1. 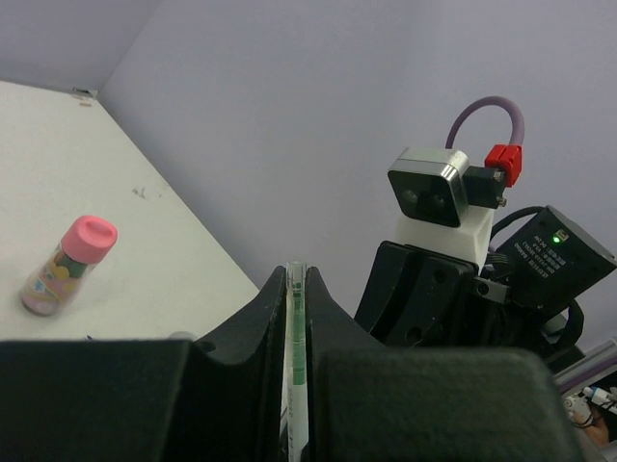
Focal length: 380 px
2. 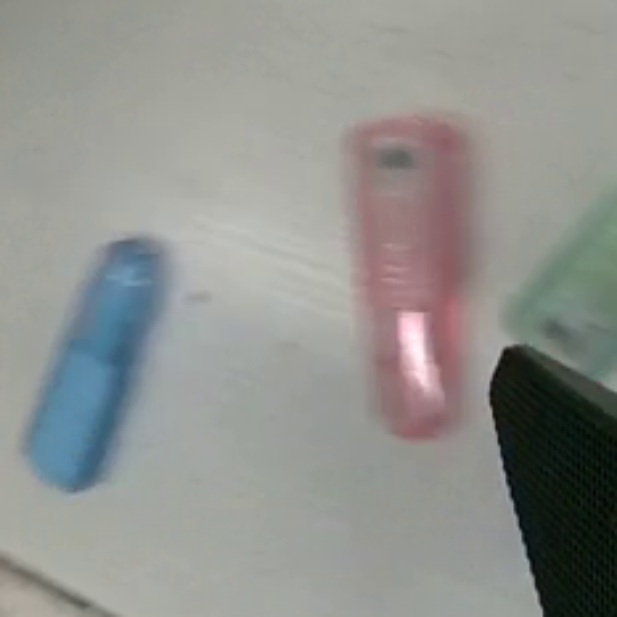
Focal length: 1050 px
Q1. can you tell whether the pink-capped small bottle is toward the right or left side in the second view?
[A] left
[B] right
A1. B

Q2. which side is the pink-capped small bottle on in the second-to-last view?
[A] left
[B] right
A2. A

